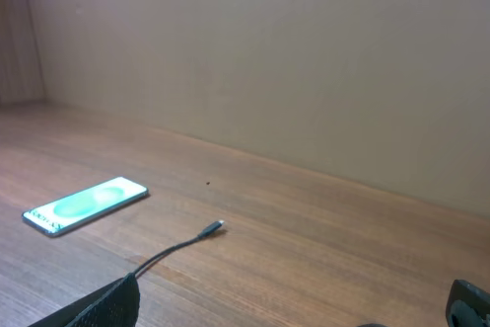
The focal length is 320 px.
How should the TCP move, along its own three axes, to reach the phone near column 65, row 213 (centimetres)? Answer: left 30.1, down 14.5, forward 28.4
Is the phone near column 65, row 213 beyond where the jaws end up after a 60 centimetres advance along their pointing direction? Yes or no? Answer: No
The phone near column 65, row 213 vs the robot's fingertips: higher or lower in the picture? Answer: Higher
